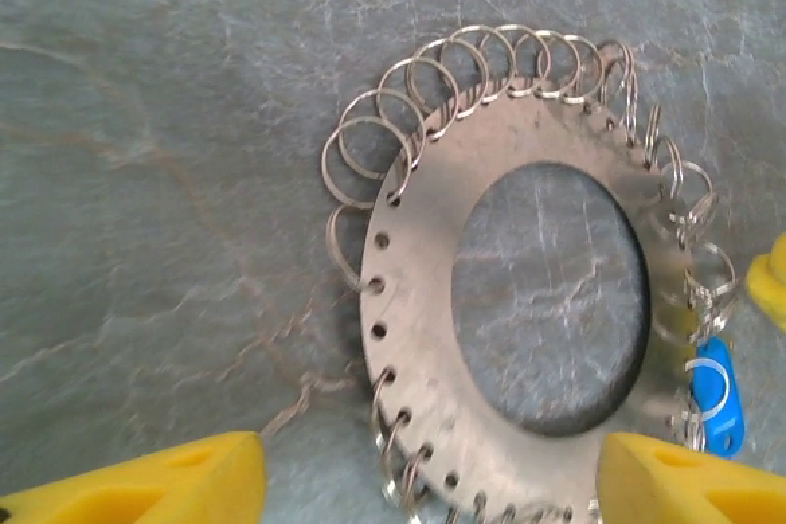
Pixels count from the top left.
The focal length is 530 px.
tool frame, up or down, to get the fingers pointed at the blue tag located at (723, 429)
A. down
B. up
A.
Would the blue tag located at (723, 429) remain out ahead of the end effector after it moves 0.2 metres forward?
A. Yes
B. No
B.
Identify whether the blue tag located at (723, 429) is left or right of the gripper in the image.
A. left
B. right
B.
